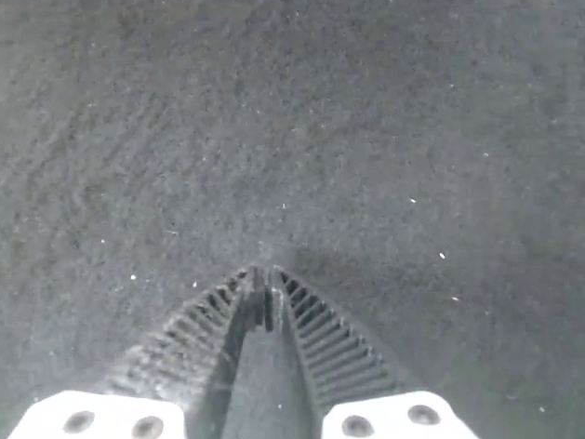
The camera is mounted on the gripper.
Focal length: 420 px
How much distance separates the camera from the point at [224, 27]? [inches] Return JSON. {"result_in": 5.8}
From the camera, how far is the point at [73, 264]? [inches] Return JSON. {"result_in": 5.8}
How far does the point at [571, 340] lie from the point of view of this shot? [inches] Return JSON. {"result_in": 5.2}
